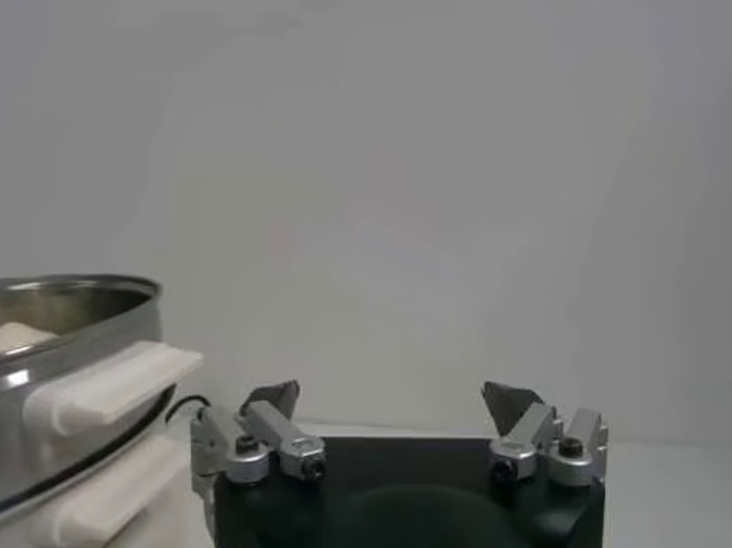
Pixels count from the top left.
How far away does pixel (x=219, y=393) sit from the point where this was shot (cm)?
About 65.1 centimetres
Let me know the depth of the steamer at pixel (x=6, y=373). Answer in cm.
About 22.8 centimetres
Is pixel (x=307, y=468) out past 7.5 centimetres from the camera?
Yes
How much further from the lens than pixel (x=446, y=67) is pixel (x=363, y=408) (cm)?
About 9.2 centimetres
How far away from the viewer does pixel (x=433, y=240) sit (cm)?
About 55.3 centimetres
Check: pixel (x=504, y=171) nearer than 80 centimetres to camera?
Yes
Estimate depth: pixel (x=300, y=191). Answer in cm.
About 57.7 centimetres
